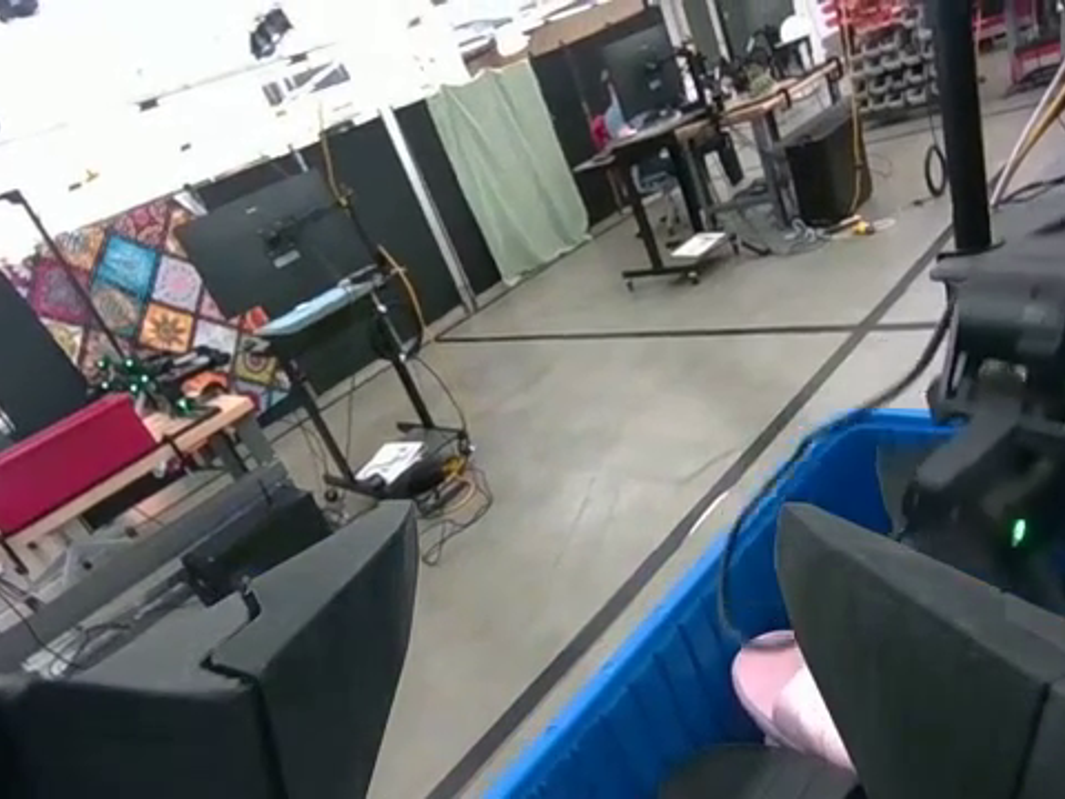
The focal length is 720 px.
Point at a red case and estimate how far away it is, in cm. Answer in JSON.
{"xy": [52, 467], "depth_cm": 235.4}
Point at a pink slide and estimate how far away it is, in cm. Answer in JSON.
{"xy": [777, 689], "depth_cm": 54.8}
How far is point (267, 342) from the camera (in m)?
3.03
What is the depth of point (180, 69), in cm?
443.1
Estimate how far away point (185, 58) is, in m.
4.45
